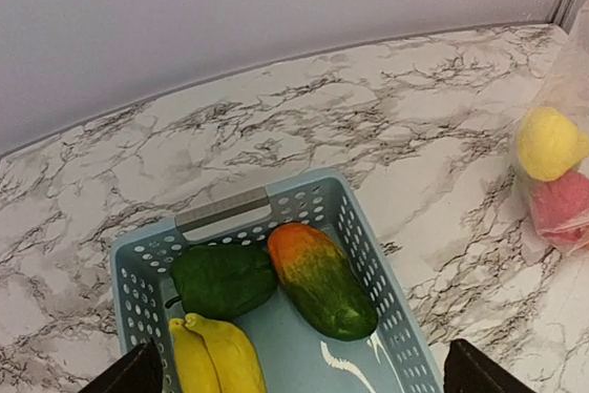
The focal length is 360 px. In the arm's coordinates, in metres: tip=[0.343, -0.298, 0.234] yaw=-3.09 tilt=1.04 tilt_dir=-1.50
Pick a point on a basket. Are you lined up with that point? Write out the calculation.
Basket: at (379, 379)
Where the gripper would land, going straight down: (314, 386)
Error right in the image ≈ 0.057 m
Error up in the image ≈ 0.003 m
Image right, in the arm's axes = (cos(yaw), sin(yaw)) = (cos(-3.09), sin(-3.09)) = (-0.999, -0.052)
Image up, in the arm's axes = (-sin(yaw), cos(yaw)) = (0.052, -0.999)
Move = error right × image right + error up × image up = 0.057 × (-0.999, -0.052) + 0.003 × (0.052, -0.999) = (-0.057, -0.006) m
New position = tip + move = (0.343, -0.298) + (-0.057, -0.006) = (0.286, -0.304) m
Distance to move = √((-0.057)² + (-0.006)²) = 0.057 m
Lined up (within 0.02 m)? 0.057 ≥ 0.02, so no
